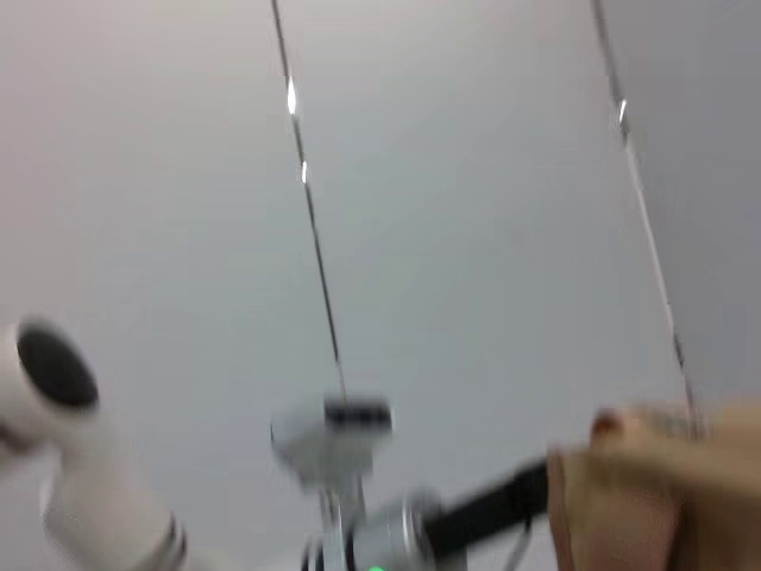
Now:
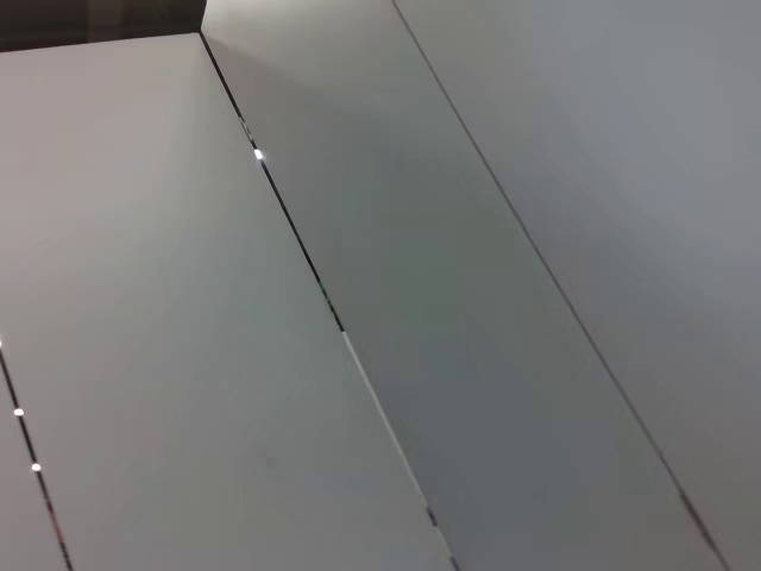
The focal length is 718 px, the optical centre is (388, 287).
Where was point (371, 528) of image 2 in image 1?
[603, 317]
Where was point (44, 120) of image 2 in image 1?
out of view
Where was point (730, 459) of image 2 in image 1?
out of view
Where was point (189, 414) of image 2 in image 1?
[445, 167]
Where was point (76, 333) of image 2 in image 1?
[352, 66]
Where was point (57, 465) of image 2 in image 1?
[323, 189]
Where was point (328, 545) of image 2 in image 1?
[557, 321]
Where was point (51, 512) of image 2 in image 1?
[314, 229]
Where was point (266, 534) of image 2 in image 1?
[499, 296]
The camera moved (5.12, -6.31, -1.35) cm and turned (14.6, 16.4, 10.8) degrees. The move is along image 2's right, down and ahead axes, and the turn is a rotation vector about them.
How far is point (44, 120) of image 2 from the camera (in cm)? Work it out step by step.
Match in image 1: out of view, so can't triangulate
Estimated depth ~ 96.5 cm
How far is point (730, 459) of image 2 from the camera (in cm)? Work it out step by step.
Match in image 1: out of view, so can't triangulate
Estimated depth ~ 68.5 cm
